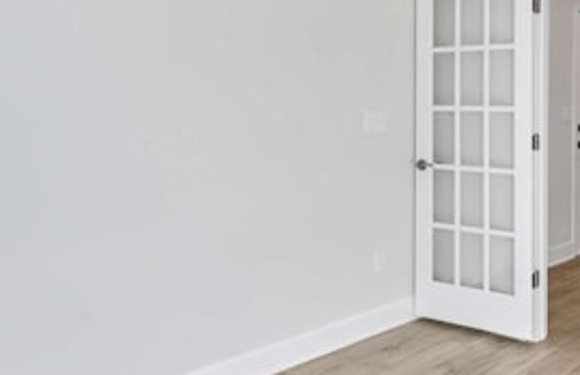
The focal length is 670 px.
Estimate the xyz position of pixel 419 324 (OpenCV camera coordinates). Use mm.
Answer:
(819, 842, 4215)

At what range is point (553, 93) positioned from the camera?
16.9 feet

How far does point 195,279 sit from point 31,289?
695 millimetres

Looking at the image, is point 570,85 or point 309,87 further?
point 570,85

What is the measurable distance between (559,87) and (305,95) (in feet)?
9.02

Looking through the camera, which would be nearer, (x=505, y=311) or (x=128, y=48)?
(x=128, y=48)

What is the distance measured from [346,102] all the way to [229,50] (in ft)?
2.65

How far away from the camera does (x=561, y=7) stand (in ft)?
17.1

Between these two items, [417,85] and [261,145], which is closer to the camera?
[261,145]

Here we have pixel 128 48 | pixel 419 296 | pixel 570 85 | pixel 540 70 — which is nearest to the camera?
pixel 128 48

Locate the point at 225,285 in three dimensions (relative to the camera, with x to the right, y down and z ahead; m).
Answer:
(-0.28, 0.45, 3.40)

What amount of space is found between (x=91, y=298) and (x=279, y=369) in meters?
1.09

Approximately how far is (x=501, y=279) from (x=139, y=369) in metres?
2.00

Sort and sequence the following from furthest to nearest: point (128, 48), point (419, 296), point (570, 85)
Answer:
point (570, 85), point (419, 296), point (128, 48)

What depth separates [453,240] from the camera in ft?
13.4

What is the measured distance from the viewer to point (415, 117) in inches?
164

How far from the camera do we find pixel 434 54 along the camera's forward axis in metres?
4.05

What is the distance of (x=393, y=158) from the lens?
13.4 feet

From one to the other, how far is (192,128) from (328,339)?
4.73 ft

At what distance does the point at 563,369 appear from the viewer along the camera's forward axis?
11.1 ft

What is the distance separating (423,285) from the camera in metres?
4.24

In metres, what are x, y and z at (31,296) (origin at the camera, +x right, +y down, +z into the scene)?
(-0.94, 0.39, 2.85)

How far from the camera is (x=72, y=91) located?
2.85m
